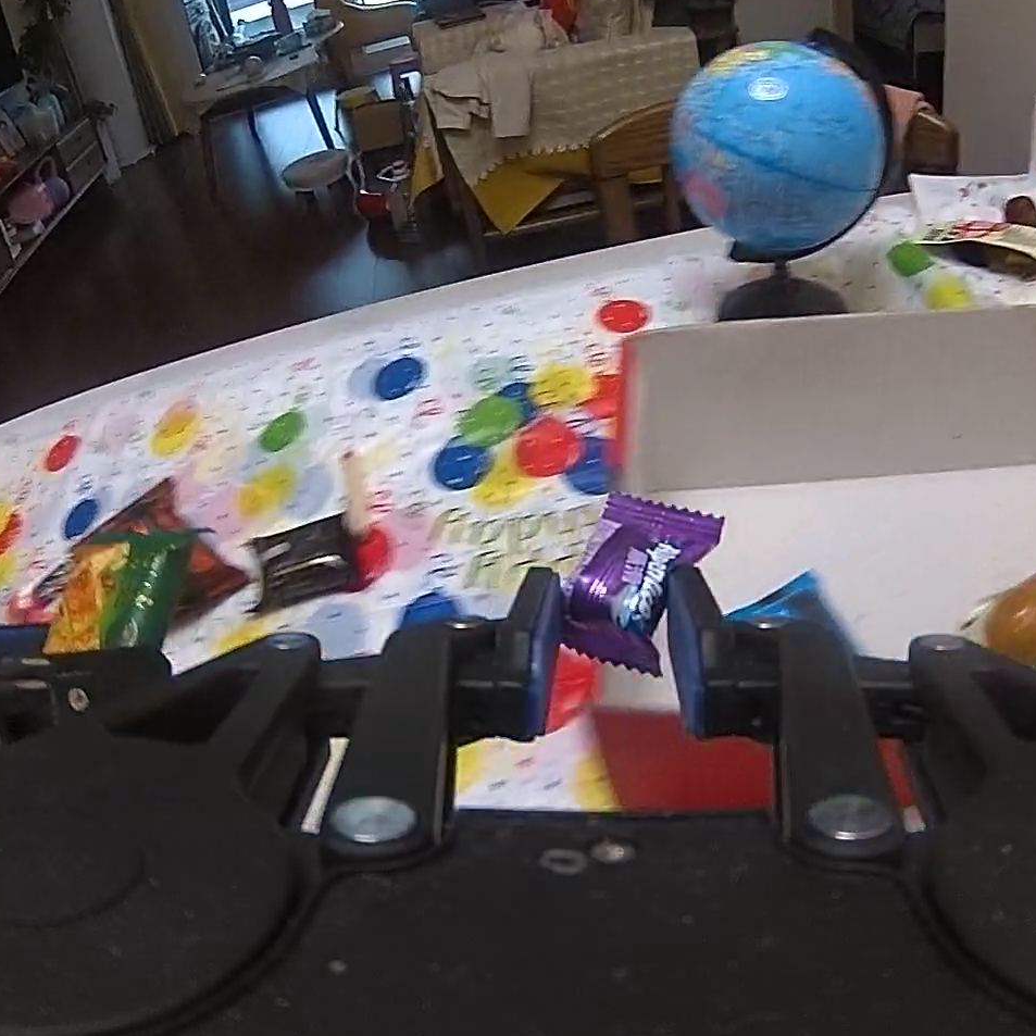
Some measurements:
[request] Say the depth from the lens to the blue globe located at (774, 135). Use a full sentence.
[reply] From where the picture was taken, the blue globe located at (774, 135) is about 44.9 centimeters away.
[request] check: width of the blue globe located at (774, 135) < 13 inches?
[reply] Yes.
